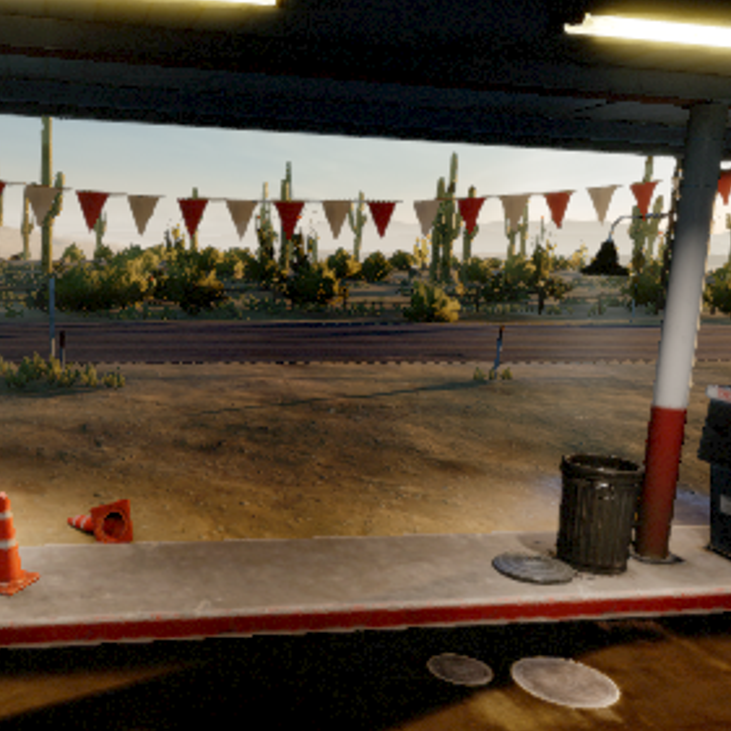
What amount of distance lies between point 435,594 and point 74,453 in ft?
17.6

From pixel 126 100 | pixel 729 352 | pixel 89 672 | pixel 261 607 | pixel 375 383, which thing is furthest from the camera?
pixel 729 352

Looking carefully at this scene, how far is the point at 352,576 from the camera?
6846mm

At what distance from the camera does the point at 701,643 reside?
682 cm

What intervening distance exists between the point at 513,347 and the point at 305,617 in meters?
16.6

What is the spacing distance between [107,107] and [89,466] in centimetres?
420

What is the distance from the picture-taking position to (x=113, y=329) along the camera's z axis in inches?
878

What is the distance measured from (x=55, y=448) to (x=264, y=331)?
1345cm

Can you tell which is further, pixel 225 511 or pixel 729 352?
pixel 729 352

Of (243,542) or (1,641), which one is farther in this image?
(243,542)

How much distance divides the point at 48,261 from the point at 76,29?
150ft

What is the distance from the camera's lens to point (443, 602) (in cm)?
656

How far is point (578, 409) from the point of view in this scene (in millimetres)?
14931

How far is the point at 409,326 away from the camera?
2693cm

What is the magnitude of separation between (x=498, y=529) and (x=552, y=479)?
7.07 ft

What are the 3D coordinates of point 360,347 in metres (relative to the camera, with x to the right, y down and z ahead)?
(-0.28, -0.41, 20.61)

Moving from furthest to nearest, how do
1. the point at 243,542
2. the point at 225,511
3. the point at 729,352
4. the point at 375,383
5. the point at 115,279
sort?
the point at 115,279, the point at 729,352, the point at 375,383, the point at 225,511, the point at 243,542

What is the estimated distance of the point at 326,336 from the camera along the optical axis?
2268 cm

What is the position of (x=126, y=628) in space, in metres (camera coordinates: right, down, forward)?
(-1.71, 1.87, 5.64)

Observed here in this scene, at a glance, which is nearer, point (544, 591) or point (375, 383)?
point (544, 591)

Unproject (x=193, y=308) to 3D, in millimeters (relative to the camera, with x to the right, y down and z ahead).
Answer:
(-6516, -2109, 30421)

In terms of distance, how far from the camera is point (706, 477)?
38.4ft

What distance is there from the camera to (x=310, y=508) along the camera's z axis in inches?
355
